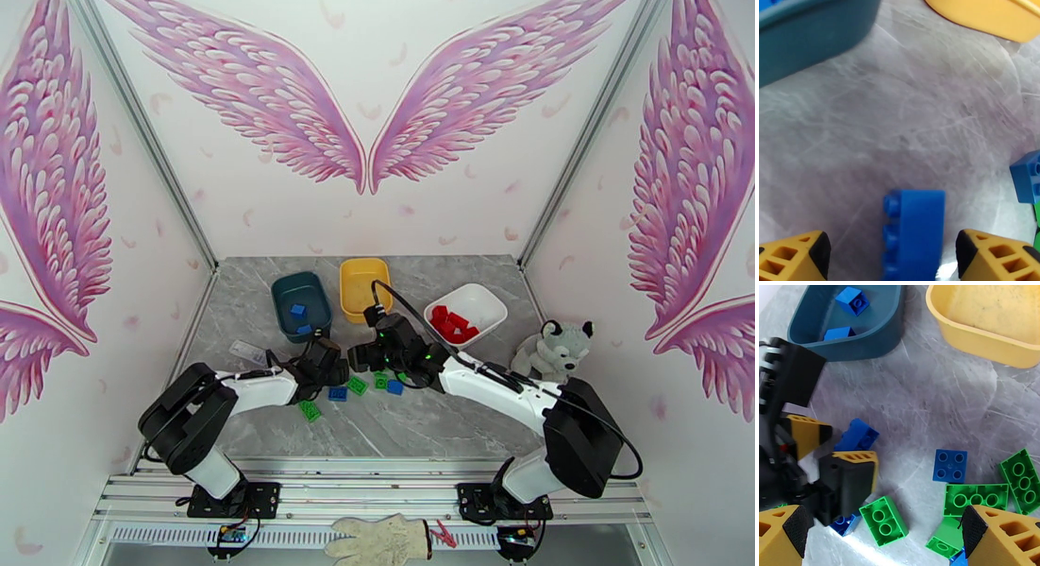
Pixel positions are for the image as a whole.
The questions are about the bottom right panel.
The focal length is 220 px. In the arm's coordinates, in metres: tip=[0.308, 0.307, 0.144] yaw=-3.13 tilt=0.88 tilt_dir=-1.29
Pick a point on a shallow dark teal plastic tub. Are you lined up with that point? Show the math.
Shallow dark teal plastic tub: pixel (878, 339)
Spot straight below the gripper: (924, 500)
Gap right in the image ≈ -0.034 m
Gap up in the image ≈ 0.174 m
Image right, in the arm's axes = (cos(yaw), sin(yaw)) = (cos(-3.13), sin(-3.13)) = (-1.000, -0.012)
Image up, in the arm's axes = (-sin(yaw), cos(yaw)) = (0.012, -1.000)
Move = gap right × image right + gap up × image up = -0.034 × (-1.000, -0.012) + 0.174 × (0.012, -1.000) = (0.036, -0.174) m
New position = tip + move = (0.308, 0.307) + (0.036, -0.174) = (0.344, 0.133) m
Distance to move = √(0.036² + (-0.174)²) = 0.178 m
Lined up (within 0.02 m)? 0.178 ≥ 0.02, so no
